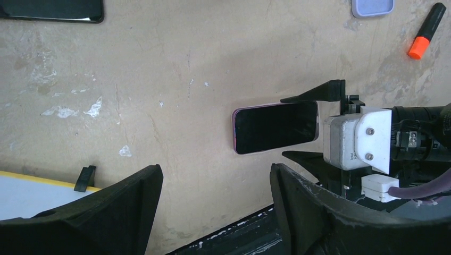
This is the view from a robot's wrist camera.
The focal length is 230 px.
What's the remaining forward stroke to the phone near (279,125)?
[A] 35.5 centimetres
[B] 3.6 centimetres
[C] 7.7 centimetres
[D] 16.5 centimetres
D
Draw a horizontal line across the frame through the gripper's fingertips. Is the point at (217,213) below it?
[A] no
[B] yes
B
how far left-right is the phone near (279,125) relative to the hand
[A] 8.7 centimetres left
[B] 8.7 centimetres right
B
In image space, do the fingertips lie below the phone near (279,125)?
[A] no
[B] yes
B
